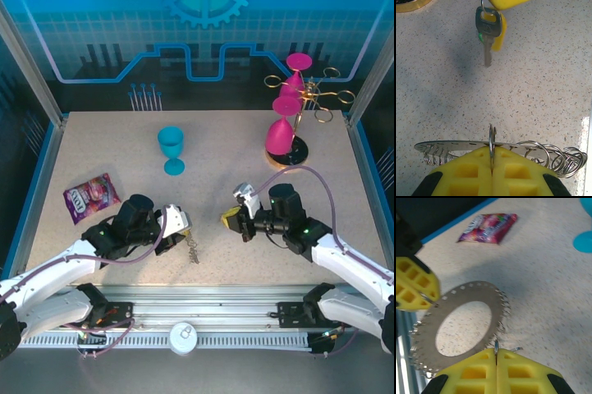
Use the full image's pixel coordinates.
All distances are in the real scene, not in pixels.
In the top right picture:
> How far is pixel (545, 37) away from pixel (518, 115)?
0.179 meters
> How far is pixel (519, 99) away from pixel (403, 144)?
0.199 meters
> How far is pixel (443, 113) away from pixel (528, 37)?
0.223 meters
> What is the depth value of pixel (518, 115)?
0.251 meters
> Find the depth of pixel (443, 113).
0.263 meters
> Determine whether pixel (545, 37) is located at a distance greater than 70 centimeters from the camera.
no
